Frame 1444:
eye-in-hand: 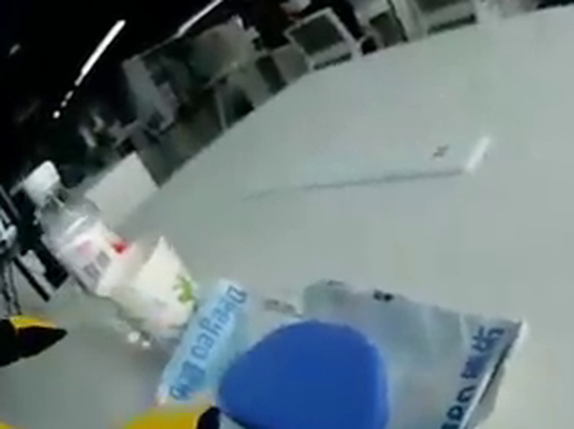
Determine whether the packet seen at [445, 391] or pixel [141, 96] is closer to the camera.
the packet seen at [445, 391]
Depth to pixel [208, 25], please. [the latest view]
509.2 centimetres
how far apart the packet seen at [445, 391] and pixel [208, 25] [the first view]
562.3 centimetres
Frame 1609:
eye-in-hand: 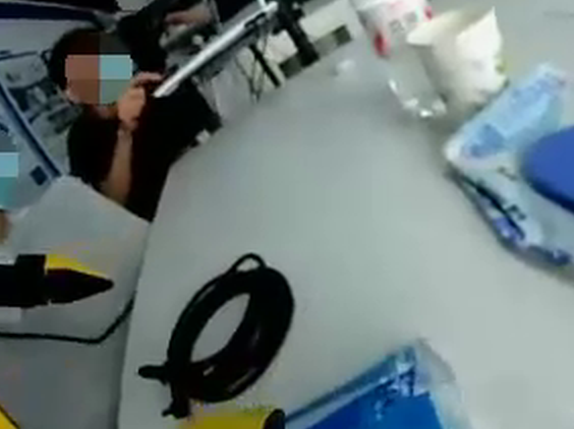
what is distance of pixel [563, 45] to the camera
32.2 centimetres
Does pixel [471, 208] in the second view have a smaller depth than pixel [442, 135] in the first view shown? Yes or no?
yes
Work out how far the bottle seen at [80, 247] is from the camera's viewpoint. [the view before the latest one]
32.3 centimetres
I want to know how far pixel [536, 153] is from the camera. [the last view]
21.0 centimetres
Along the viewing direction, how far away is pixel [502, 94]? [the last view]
24.8 centimetres
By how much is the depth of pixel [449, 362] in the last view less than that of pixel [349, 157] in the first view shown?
30.6 centimetres
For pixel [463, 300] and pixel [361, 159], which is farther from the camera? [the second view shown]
pixel [361, 159]
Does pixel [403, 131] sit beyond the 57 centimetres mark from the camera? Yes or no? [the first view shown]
no
